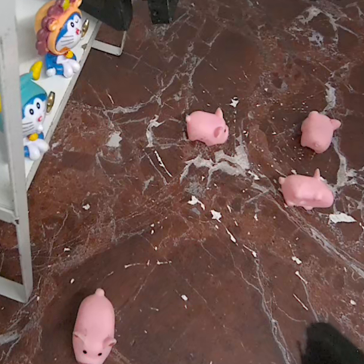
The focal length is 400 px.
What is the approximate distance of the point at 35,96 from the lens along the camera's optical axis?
17.9 cm

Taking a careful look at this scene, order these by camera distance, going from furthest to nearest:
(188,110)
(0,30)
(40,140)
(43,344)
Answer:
(188,110), (43,344), (40,140), (0,30)

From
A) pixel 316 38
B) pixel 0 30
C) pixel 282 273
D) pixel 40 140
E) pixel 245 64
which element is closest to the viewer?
pixel 0 30

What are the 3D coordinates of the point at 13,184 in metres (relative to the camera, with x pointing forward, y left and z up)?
(0.166, 0.073, -0.001)

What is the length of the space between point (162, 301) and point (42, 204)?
0.135 m

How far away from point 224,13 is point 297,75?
5.03 inches

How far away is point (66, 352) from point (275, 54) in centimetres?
42.5

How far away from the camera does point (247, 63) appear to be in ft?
1.740

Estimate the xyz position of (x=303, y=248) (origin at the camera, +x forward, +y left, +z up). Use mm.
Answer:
(430, -111, -56)

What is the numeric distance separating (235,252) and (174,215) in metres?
0.064

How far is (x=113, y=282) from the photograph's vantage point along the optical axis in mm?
360

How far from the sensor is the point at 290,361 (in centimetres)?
37.9

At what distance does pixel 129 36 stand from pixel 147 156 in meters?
0.168

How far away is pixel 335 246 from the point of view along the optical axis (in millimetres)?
443

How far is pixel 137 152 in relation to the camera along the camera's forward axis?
1.394ft

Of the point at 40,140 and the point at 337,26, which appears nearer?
the point at 40,140

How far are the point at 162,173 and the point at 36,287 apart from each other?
0.160 m

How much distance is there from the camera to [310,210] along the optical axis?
1.488 feet

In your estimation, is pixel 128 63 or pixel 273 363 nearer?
pixel 273 363

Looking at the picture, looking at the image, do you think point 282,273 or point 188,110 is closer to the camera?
point 282,273

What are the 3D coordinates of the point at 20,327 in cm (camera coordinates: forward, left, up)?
(32.3, 13.0, -10.7)

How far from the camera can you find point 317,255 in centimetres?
43.1

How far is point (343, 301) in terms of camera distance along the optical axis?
41.8 centimetres
